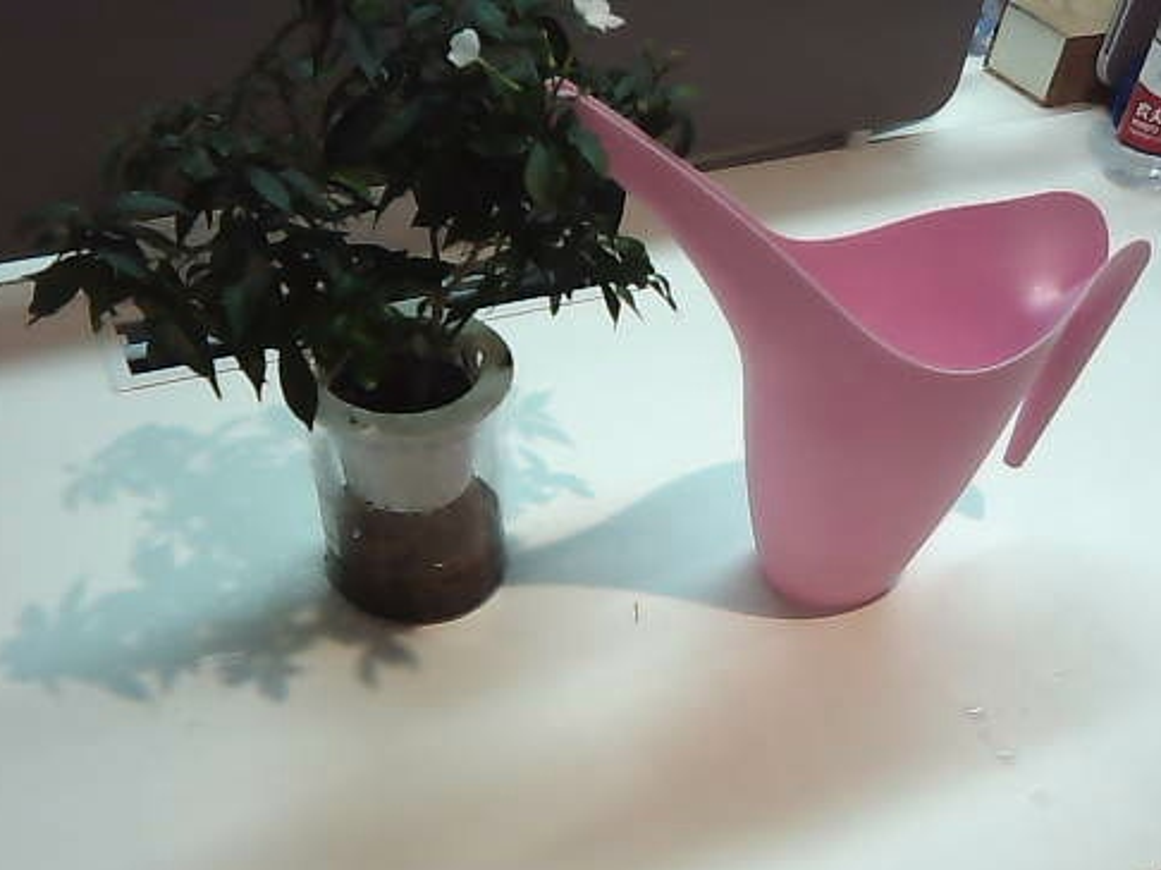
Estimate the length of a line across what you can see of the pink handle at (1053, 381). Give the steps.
Actual size ≈ 14.8 cm
Endpoints: (1006, 460), (1136, 242)
Apparent size = √((1136 − 1006)² + (460 − 242)²) = 254 px
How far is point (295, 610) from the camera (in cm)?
60.5
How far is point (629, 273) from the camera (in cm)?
52.9
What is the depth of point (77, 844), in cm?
49.9
